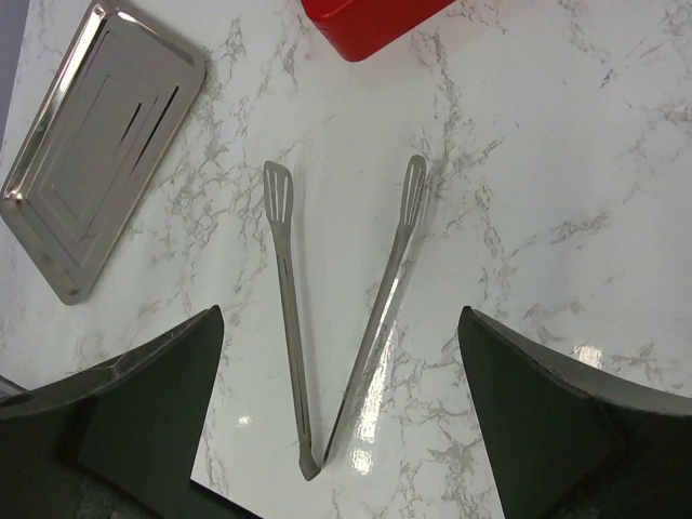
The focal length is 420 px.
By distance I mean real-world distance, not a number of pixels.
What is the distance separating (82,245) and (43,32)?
1.144 ft

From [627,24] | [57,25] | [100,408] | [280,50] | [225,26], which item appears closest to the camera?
[100,408]

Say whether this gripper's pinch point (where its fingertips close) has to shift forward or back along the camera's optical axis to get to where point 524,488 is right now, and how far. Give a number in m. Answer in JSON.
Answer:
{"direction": "back", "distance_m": 0.052}

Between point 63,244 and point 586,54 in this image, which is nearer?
point 586,54

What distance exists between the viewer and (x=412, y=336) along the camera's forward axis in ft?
1.107

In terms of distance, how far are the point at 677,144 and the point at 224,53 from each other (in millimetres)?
420

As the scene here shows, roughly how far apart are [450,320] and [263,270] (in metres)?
0.182

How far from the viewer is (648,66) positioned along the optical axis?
284 millimetres

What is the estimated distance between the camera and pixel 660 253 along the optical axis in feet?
0.891

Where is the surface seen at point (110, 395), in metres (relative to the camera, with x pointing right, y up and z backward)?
(-0.044, -0.026, -0.079)

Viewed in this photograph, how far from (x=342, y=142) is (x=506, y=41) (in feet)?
0.504

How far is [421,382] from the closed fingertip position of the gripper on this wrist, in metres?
0.206

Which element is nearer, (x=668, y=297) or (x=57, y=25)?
(x=668, y=297)

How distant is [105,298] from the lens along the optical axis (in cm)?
50.4

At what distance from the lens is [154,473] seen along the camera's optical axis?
0.318 ft

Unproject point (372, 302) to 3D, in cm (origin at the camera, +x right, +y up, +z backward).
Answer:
(2.4, -3.5, -35.5)

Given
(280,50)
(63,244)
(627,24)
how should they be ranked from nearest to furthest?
(627,24)
(280,50)
(63,244)

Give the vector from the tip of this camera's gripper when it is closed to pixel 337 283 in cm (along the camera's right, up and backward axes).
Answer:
(-0.3, 0.0, -22.1)

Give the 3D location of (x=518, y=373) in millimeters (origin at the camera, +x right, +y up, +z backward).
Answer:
(41, -27, -100)

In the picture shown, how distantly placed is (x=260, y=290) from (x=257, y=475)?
0.561 feet

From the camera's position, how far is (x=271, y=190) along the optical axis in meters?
0.410

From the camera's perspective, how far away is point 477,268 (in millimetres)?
320

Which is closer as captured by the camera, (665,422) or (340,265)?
(665,422)

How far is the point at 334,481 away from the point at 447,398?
124mm

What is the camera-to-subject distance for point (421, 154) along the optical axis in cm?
34.8

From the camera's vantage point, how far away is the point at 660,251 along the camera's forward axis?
27.2cm

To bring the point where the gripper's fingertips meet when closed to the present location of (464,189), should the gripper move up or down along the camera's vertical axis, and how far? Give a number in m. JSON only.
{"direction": "up", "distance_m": 0.076}
